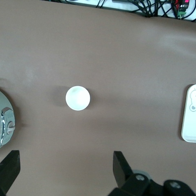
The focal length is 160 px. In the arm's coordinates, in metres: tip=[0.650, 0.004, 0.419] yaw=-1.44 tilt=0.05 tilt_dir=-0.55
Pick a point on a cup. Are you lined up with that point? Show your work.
Cup: pixel (77, 98)
Spot straight below the gripper: (70, 111)
Gap right in the image ≈ 0.026 m
Gap up in the image ≈ 0.050 m
Image right, in the arm's axes = (cos(yaw), sin(yaw)) = (cos(-1.44), sin(-1.44)) = (0.130, -0.991)
Image up, in the arm's axes = (-sin(yaw), cos(yaw)) = (0.991, 0.130)
Move = gap right × image right + gap up × image up = 0.026 × (0.130, -0.991) + 0.050 × (0.991, 0.130) = (0.053, -0.019) m
Goal = tip + move = (0.650, 0.004) + (0.053, -0.019) = (0.703, -0.015) m
Distance to move = √(0.053² + (-0.019)²) = 0.056 m
Lined up (within 0.02 m)? 0.056 ≥ 0.02, so no
